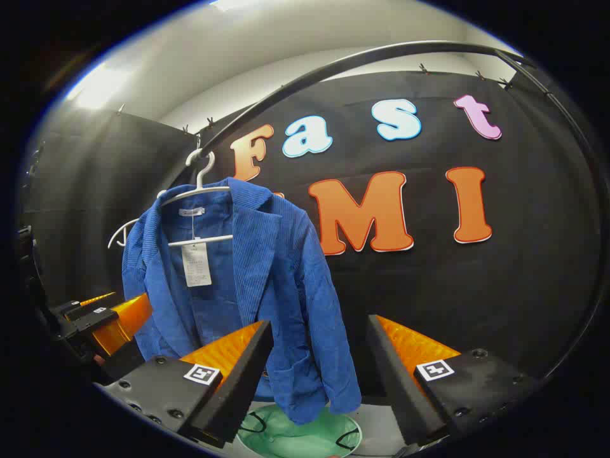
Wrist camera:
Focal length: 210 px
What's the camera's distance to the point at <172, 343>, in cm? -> Roughly 24.4 cm.
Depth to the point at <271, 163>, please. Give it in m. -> About 0.979 m from the camera.
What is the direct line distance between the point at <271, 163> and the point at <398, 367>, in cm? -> Somewhere around 104.1 cm.
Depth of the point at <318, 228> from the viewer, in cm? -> It's about 81.5 cm away.
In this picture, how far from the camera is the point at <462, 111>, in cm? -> The camera is 57.5 cm from the point at <462, 111>.
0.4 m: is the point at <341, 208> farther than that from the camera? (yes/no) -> Yes
